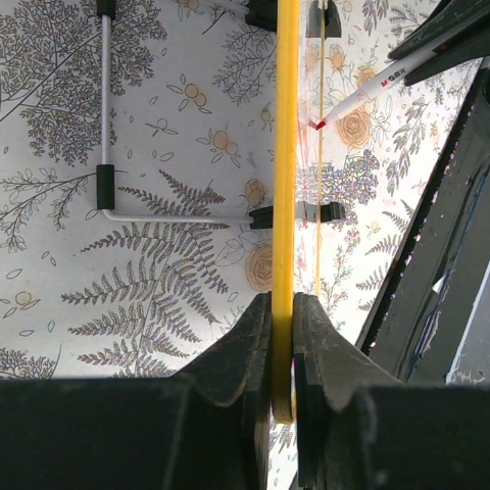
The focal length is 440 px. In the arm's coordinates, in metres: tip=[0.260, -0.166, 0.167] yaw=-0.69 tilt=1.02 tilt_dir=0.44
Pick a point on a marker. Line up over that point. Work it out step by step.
Marker: at (393, 74)
Where the gripper would land: (149, 280)
Gap right in the image ≈ 0.101 m
Gap up in the image ≈ 0.117 m
Image right, in the arm's axes = (cos(yaw), sin(yaw)) = (cos(-0.69), sin(-0.69)) = (0.771, -0.637)
Image up, in the arm's axes = (-sin(yaw), cos(yaw)) = (0.637, 0.771)
Move = gap right × image right + gap up × image up = 0.101 × (0.771, -0.637) + 0.117 × (0.637, 0.771) = (0.152, 0.026) m
Goal = tip + move = (0.260, -0.166) + (0.152, 0.026) = (0.412, -0.140) m
Distance to move = √(0.152² + 0.026²) = 0.154 m
Lined up to begin with (within 0.02 m)? 0.154 ≥ 0.02, so no
